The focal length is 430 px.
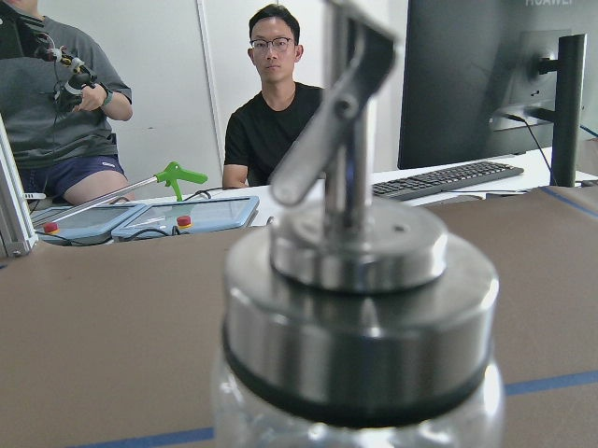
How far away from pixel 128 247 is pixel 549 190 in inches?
25.31

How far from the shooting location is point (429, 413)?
0.163 m

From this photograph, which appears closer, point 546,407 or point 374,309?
point 374,309

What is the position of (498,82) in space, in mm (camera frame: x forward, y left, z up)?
(755, -347, 245)

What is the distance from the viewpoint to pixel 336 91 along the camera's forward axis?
15.0cm

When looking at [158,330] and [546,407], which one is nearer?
[546,407]

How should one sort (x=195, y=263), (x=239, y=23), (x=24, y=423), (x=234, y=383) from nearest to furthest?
(x=234, y=383), (x=24, y=423), (x=195, y=263), (x=239, y=23)

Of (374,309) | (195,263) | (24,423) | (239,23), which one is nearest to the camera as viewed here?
(374,309)

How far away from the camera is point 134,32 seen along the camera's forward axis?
7.396ft

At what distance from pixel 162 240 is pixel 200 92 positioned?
6.339ft

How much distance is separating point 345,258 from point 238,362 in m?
0.061

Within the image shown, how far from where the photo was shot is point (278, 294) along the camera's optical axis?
0.520 ft

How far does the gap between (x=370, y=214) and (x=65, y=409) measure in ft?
0.904

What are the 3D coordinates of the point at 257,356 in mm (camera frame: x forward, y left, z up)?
(159, 16, -49)

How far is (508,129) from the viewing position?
2.629ft

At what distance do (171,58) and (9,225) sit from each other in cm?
195.8

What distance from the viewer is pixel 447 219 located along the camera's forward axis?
61.0cm

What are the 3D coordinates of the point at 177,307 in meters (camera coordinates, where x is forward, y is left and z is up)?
(0.441, 0.125, -0.087)

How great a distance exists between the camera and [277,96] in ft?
5.300

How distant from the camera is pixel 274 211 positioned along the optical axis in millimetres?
1052

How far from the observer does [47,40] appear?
3.741 ft

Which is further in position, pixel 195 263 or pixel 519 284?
pixel 195 263

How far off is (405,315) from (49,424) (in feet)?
0.919
